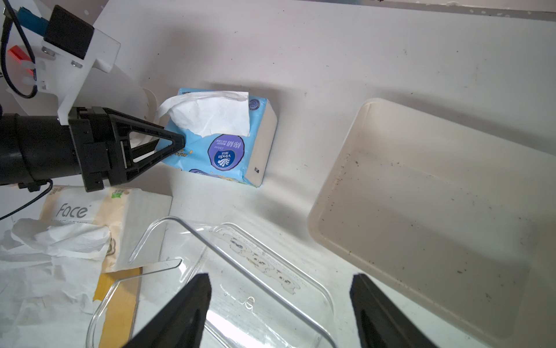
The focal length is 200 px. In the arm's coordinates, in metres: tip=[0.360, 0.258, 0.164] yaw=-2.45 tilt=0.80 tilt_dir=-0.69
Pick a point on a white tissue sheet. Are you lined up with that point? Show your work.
White tissue sheet: pixel (211, 114)
Going straight down, the gripper lands at: (303, 257)
Offset right in the picture ≈ -0.099 m
Offset up in the picture ≈ 0.149 m
Picture right, in the arm's axes = (cos(yaw), sin(yaw)) = (cos(-2.45), sin(-2.45)) = (-0.770, -0.638)
Picture up, in the arm's axes = (-sin(yaw), cos(yaw)) = (0.638, -0.770)
Move = offset right · picture right + offset up · picture up = -0.099 · (-0.770, -0.638) + 0.149 · (0.638, -0.770) = (0.171, -0.052) m
Target = tip + move = (0.360, 0.258) + (0.171, -0.052) = (0.531, 0.206) m
Length of the move = √(0.171² + (-0.052)²) = 0.179 m
Lined up (within 0.02 m)? 0.179 ≥ 0.02, so no
